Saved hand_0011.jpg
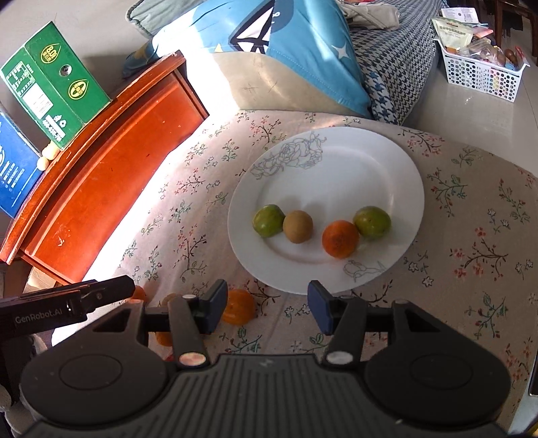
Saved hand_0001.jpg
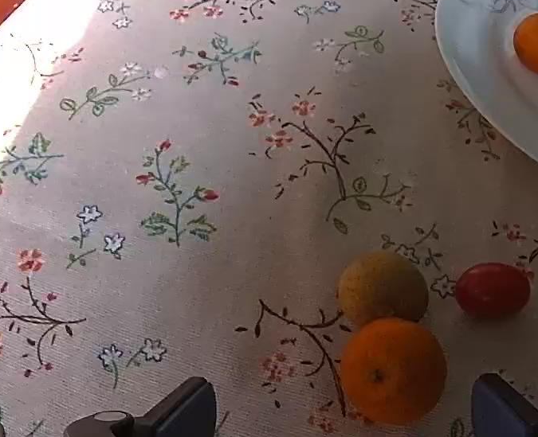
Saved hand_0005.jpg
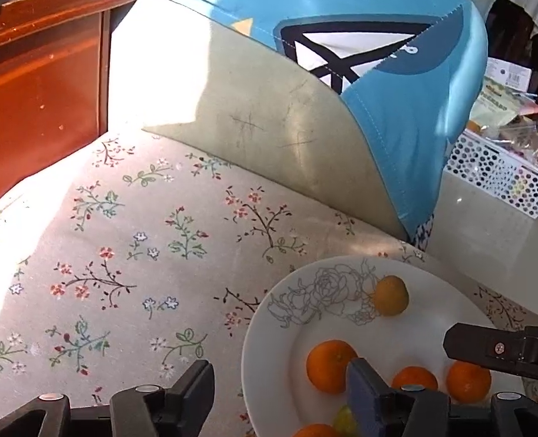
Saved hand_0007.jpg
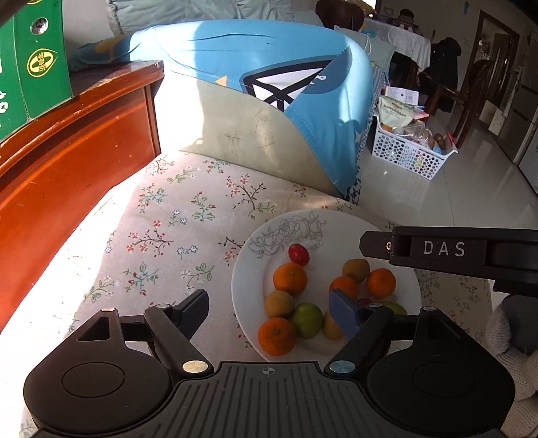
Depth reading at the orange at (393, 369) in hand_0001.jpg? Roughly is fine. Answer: Estimated at 6 in.
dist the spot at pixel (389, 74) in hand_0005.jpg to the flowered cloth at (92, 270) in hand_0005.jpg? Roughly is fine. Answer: Estimated: 10 in.
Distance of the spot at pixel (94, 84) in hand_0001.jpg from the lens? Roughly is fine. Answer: 11 in.
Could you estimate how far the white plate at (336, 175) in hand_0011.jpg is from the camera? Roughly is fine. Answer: Roughly 10 in.
